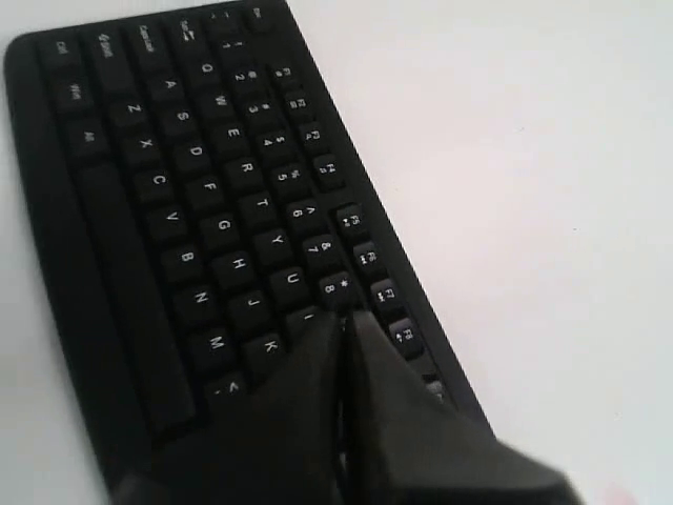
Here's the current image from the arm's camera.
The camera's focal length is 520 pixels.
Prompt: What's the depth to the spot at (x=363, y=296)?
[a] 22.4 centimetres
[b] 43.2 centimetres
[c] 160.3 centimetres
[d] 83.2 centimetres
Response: [a]

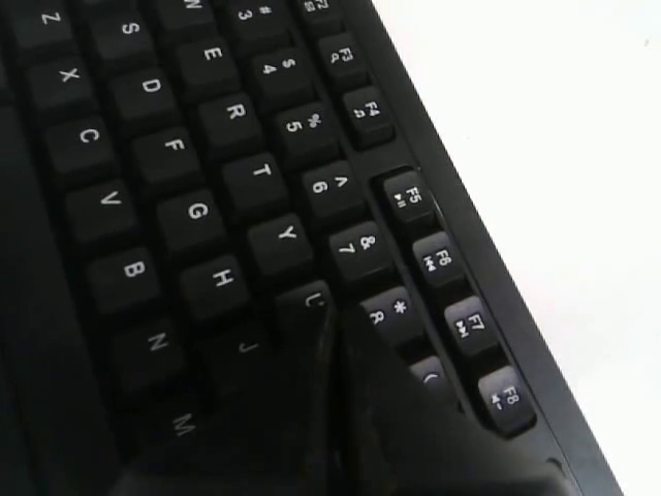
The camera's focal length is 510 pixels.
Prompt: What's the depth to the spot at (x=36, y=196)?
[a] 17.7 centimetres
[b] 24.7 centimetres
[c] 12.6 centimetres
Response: [c]

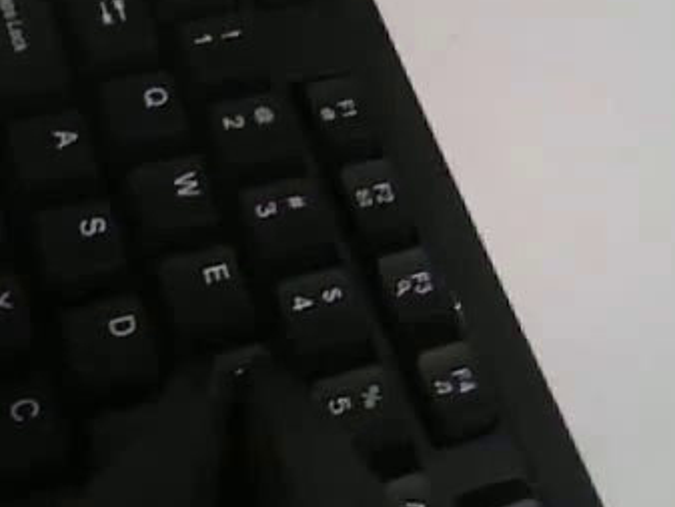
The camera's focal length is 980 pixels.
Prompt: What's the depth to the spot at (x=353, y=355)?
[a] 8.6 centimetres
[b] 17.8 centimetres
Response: [b]

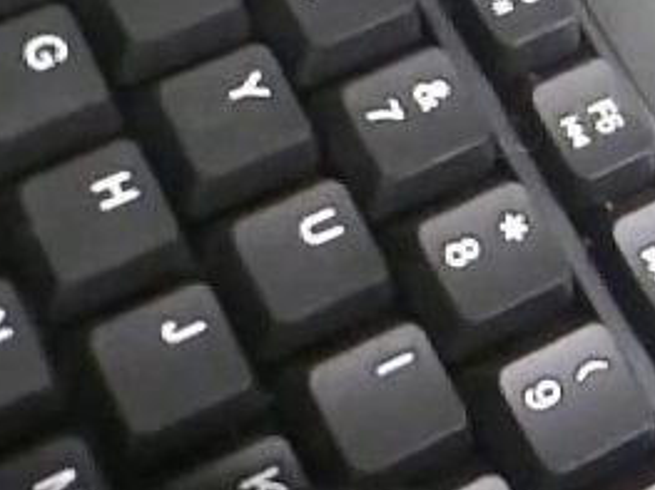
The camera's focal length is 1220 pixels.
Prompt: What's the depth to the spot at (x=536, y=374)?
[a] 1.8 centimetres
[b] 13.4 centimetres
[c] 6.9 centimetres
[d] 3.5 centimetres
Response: [b]

